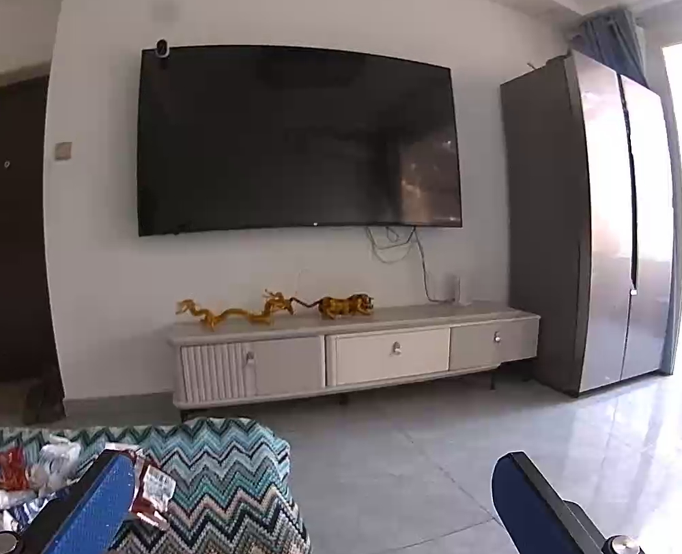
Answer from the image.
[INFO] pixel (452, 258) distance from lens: 221 cm
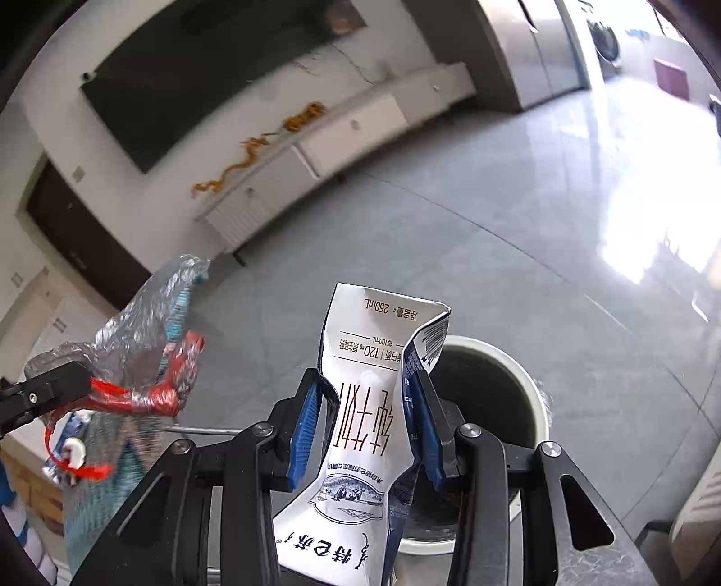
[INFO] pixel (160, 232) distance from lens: 134 cm
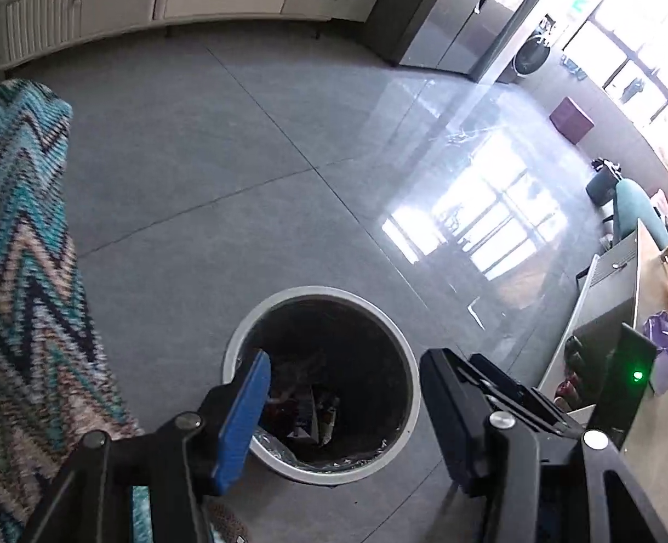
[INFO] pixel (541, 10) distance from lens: 156 cm
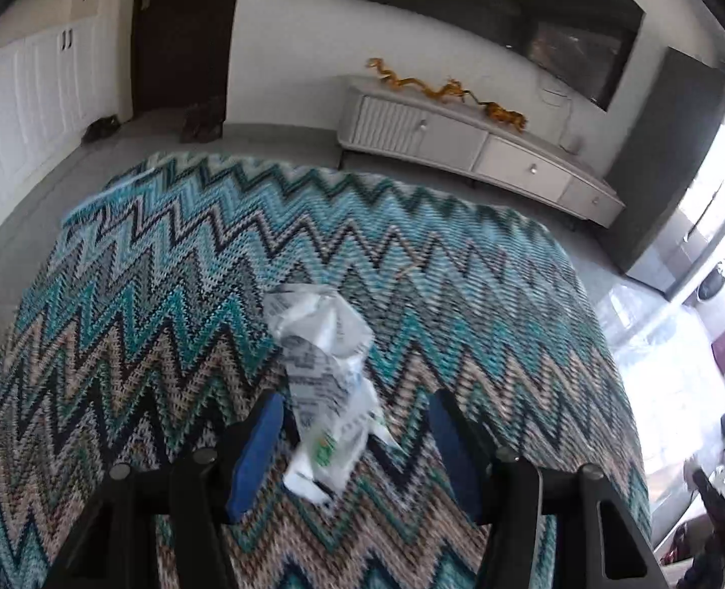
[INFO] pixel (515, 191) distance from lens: 144 cm
